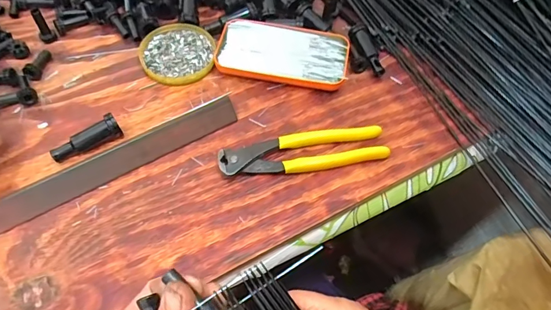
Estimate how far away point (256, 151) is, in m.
0.402
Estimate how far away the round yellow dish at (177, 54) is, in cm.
47.6
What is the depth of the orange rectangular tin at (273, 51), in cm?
47.0
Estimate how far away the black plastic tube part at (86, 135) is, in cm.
40.4
